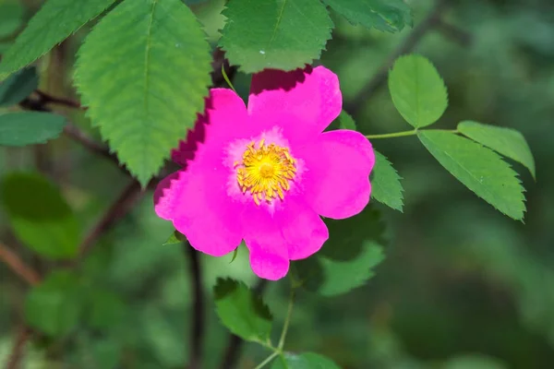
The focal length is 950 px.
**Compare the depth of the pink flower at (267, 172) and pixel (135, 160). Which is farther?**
Probably the pink flower at (267, 172).

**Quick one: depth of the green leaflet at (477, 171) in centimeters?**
Depth: 23.1 cm.

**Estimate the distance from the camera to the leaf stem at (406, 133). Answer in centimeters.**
The depth is 23.7 cm.

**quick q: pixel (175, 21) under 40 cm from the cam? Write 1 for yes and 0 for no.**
1

